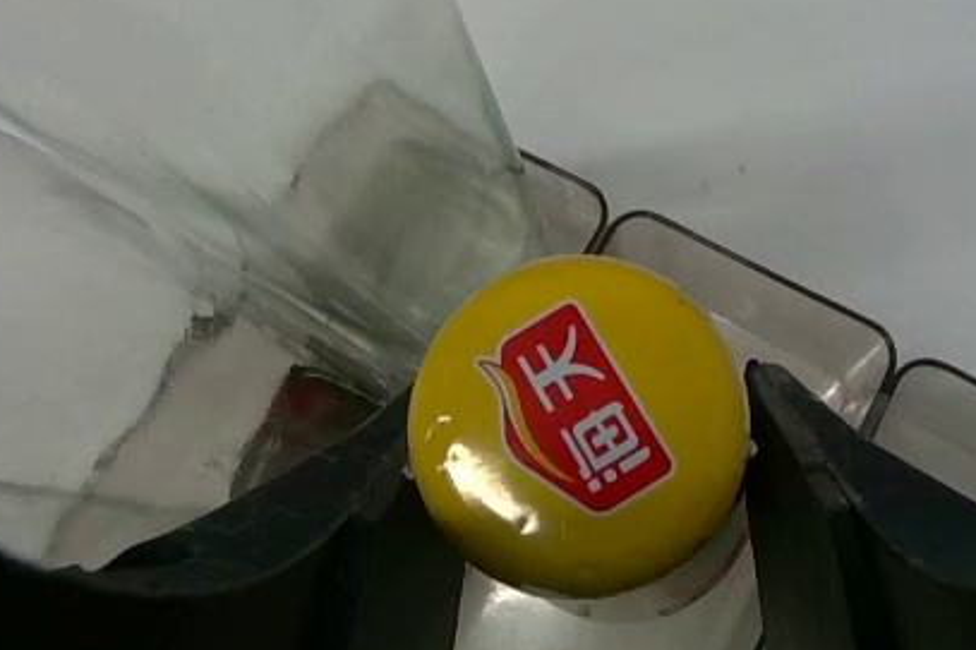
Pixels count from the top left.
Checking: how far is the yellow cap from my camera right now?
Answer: 9.1 cm
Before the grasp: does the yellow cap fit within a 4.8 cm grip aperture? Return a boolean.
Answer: true
